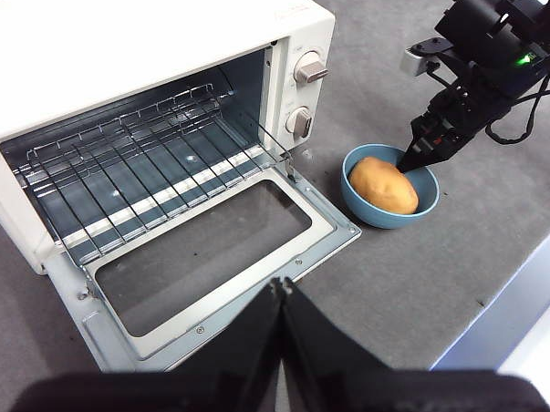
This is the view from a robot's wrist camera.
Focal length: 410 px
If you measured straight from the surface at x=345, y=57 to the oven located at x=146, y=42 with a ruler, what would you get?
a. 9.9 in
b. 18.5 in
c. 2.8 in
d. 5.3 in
b
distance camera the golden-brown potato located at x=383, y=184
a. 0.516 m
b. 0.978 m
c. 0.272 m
a
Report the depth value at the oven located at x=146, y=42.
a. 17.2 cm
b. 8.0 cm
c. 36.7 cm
c
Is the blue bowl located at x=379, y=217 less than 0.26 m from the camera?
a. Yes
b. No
b
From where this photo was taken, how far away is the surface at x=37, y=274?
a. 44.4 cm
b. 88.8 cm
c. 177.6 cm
a
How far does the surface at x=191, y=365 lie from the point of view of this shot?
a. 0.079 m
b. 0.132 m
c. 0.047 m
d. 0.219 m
a
